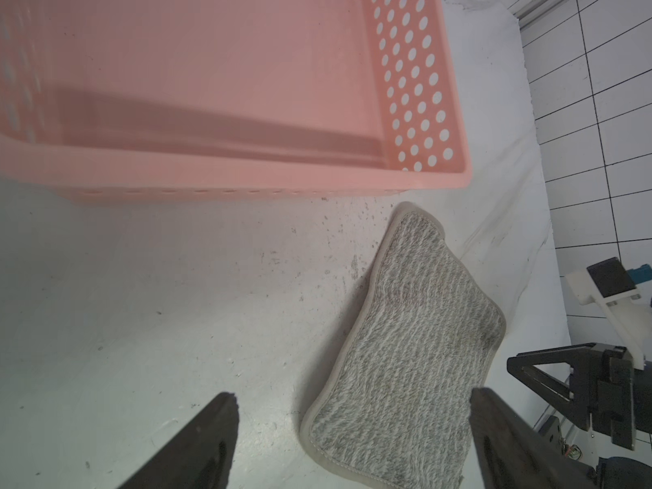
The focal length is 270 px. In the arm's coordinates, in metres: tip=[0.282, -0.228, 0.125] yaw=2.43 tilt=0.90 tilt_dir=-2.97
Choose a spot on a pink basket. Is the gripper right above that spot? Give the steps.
Pink basket: at (109, 100)
Spot straight below the gripper: (239, 353)
Offset right in the image ≈ -0.079 m
Offset up in the image ≈ 0.130 m
Image right, in the arm's axes = (cos(yaw), sin(yaw)) = (cos(2.43), sin(2.43)) = (-0.757, 0.653)
Image up, in the arm's axes = (-sin(yaw), cos(yaw)) = (-0.653, -0.757)
Move = offset right × image right + offset up × image up = -0.079 × (-0.757, 0.653) + 0.130 × (-0.653, -0.757) = (-0.025, -0.150) m
Target = tip + move = (0.282, -0.228) + (-0.025, -0.150) = (0.257, -0.378) m
Distance to move = √((-0.025)² + (-0.150)²) = 0.152 m
Lined up (within 0.02 m)? 0.152 ≥ 0.02, so no
